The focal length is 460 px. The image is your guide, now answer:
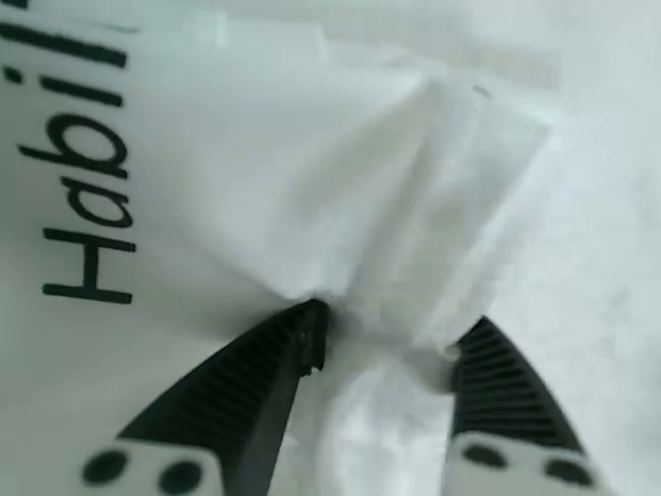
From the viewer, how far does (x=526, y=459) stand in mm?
77

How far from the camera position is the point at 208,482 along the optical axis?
0.236 feet

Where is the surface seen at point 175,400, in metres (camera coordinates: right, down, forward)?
(-0.032, 0.030, 0.091)

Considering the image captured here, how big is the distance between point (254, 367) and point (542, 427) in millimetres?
58

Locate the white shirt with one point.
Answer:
(311,176)

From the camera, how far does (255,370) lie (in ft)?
0.32

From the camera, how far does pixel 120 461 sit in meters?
0.07

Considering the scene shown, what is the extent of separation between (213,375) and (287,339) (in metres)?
0.02

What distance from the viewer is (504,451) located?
7.8 cm

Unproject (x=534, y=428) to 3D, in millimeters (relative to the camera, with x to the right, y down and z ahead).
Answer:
(36, 33, 86)

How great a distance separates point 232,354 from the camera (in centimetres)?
10.3

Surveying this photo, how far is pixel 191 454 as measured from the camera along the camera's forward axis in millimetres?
75

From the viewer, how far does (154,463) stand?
0.07 meters

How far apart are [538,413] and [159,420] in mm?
71
